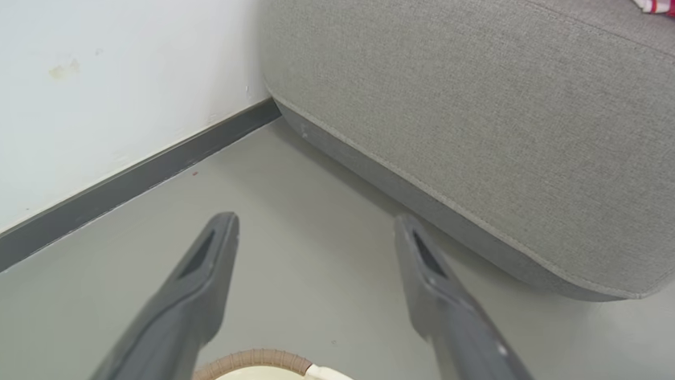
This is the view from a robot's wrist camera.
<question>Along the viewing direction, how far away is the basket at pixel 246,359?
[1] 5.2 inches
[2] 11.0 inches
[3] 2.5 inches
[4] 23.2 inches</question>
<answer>2</answer>
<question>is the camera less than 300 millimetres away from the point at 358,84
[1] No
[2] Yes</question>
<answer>1</answer>
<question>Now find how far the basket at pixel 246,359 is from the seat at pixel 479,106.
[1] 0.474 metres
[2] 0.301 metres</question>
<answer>2</answer>
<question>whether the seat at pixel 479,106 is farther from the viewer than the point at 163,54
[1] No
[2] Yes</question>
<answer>1</answer>
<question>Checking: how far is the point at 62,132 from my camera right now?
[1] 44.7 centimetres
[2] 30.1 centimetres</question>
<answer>1</answer>
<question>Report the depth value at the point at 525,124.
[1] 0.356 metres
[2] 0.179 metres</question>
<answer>1</answer>
